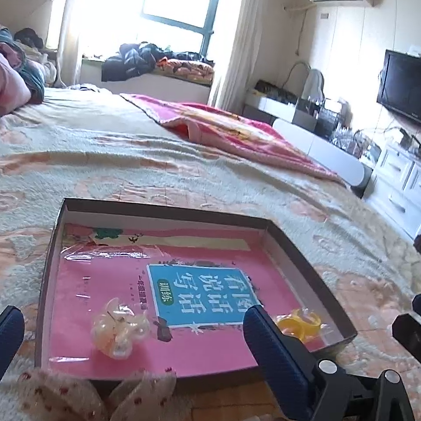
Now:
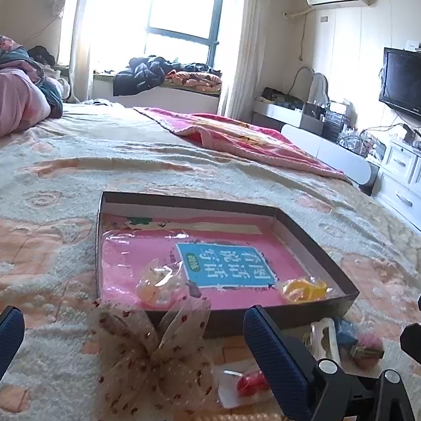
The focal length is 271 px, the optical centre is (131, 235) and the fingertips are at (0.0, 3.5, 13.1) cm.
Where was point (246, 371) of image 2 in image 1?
out of view
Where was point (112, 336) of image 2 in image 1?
[49, 411]
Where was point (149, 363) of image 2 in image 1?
out of view
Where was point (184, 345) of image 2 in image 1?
out of view
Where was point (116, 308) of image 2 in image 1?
[54, 380]
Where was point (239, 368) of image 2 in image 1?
out of view
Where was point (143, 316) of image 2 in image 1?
[88, 388]
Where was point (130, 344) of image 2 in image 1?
[72, 419]
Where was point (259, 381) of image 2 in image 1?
out of view
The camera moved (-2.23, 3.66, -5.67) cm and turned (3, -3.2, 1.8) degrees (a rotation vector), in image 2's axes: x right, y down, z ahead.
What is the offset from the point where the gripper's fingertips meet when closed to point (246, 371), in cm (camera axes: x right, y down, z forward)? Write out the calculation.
In image 1: out of view, so can't triangulate
Estimated depth ~ 18.0 cm
Right of the camera ~ 9.1 cm
Down from the camera ~ 10.7 cm
From the fingertips = (right, down, depth) - fingertips = (9.1, 10.7, 18.0) - (0.0, 3.5, 13.1) = (9.1, 7.2, 4.9) cm
If I closed now, would that point be between the fingertips? no
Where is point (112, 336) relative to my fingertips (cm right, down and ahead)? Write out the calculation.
In image 1: (49, 411)
Lens distortion: too large to triangulate
Estimated depth ~ 17.8 cm
Right of the camera ~ -1.4 cm
Down from the camera ~ 6.9 cm
From the fingertips = (right, down, depth) - fingertips = (-1.4, 6.9, 17.8) - (0.0, 3.5, 13.1) = (-1.4, 3.4, 4.7) cm
If I closed now, would that point be between the fingertips? no
